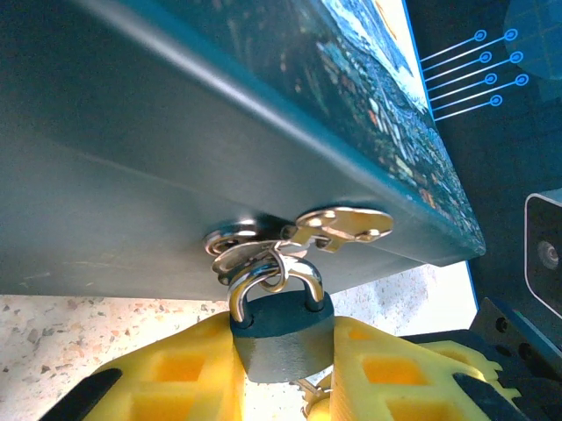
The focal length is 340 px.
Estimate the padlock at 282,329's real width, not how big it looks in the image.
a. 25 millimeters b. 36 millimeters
a
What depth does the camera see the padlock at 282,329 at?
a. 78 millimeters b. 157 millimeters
a
